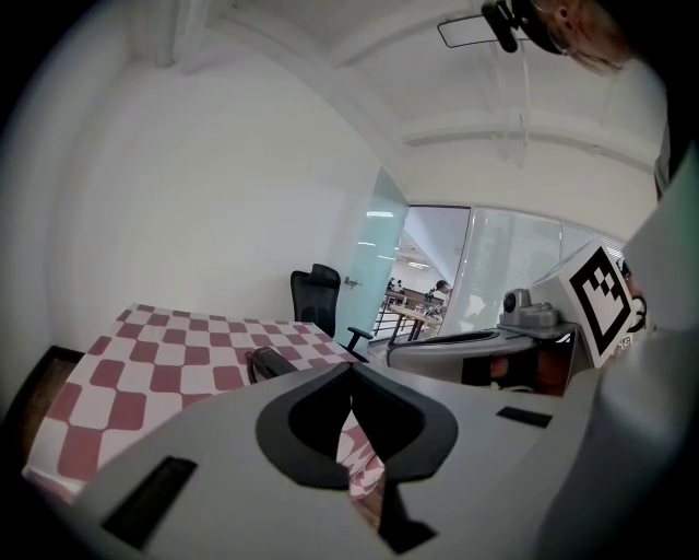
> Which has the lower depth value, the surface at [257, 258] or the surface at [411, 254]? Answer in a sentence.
Depth-wise, of the surface at [257, 258] and the surface at [411, 254], the nearer is the surface at [257, 258].
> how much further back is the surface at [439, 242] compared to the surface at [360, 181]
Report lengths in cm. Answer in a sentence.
How much farther the surface at [439, 242] is than the surface at [360, 181] from the camera: 68cm.
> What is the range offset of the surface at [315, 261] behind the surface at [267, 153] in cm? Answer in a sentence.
Relative to the camera, the surface at [315, 261] is deeper than the surface at [267, 153] by 55cm.
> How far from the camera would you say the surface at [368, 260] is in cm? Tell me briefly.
The surface at [368, 260] is at a depth of 193cm.
